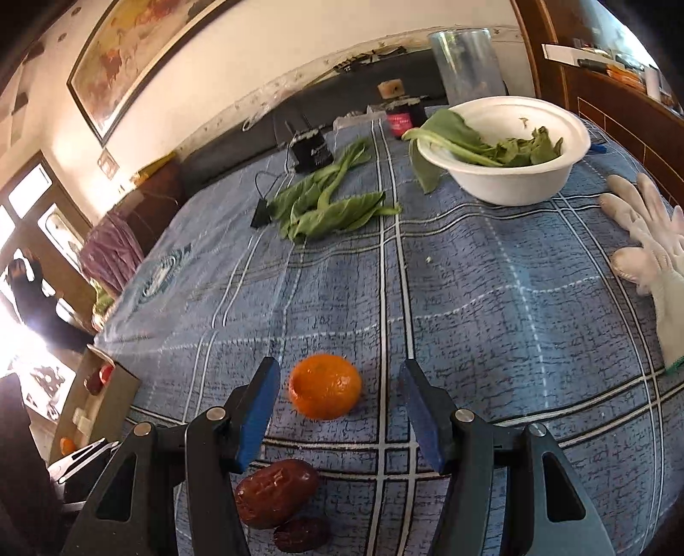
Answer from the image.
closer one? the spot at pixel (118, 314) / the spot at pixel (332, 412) spot at pixel (332, 412)
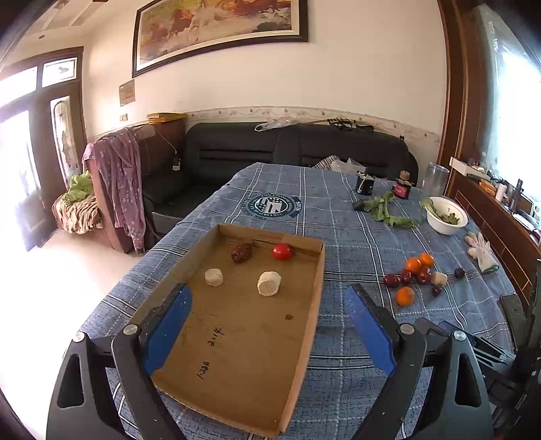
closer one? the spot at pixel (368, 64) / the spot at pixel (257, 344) spot at pixel (257, 344)
